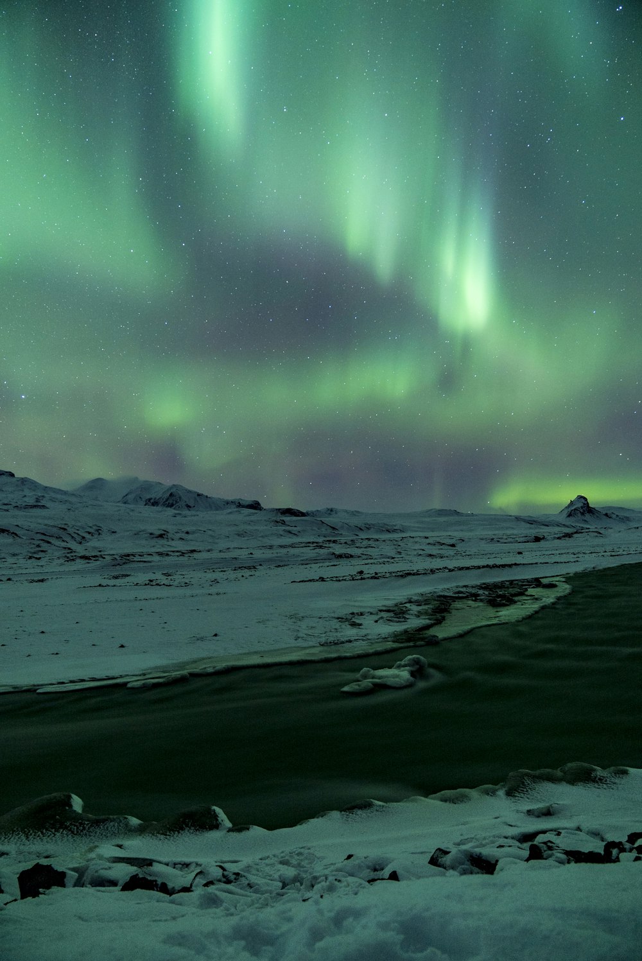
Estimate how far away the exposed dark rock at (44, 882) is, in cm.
194.8
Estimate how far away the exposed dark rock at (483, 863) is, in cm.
198.8
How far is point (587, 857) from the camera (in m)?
1.996
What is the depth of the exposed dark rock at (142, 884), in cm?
193.1
